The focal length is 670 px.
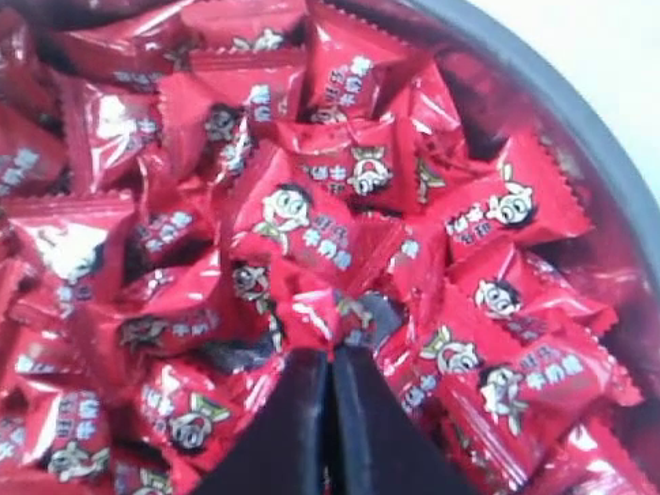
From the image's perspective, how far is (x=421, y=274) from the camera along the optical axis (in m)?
0.175

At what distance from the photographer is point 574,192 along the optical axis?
16.9 cm

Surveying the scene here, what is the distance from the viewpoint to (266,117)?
0.171 metres

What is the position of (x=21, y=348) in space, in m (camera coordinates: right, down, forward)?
(-0.076, 0.025, 0.168)

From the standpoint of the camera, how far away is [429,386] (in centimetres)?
17.4

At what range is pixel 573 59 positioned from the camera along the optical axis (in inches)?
7.88

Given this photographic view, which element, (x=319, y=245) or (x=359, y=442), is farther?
(x=319, y=245)

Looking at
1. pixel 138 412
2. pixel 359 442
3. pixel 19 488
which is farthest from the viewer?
pixel 138 412

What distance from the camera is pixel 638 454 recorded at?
0.162 meters

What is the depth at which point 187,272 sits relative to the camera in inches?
6.65

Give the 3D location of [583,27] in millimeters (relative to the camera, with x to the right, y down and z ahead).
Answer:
(77, -67, 201)

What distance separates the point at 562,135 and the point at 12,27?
0.436 ft

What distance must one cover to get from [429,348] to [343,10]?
90 millimetres

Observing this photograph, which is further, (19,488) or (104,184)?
(104,184)

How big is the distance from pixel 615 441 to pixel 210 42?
5.34 inches

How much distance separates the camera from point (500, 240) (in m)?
0.171

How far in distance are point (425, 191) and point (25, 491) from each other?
117 mm

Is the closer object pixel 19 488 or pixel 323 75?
pixel 19 488

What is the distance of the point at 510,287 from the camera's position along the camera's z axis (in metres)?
0.171

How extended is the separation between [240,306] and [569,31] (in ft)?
0.418

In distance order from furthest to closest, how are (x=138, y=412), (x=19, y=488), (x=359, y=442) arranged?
(x=138, y=412) → (x=19, y=488) → (x=359, y=442)

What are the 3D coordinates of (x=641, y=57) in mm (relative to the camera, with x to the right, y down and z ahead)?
(94, -57, 201)

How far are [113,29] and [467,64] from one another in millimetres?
90
